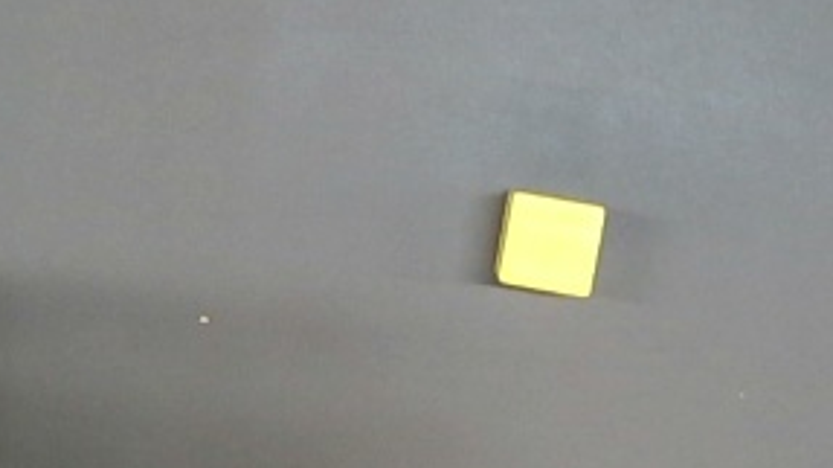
**How wide does the yellow block measure? Round it.**
Just about 5 cm.

